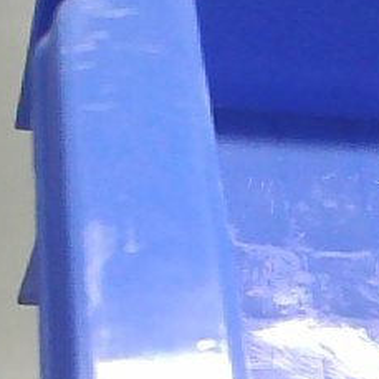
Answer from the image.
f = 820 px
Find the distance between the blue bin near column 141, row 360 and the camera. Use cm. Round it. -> Somewhere near 8 centimeters.
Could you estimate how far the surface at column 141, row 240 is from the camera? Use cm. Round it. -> I'd estimate 9 centimeters.
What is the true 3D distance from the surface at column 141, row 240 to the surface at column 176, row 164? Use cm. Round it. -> That's roughly 1 centimeter.
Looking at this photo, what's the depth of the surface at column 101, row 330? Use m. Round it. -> Maybe 0.08 meters.
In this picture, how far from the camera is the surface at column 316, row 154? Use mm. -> 325 millimeters or so.
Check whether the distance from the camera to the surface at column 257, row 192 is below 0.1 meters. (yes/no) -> no
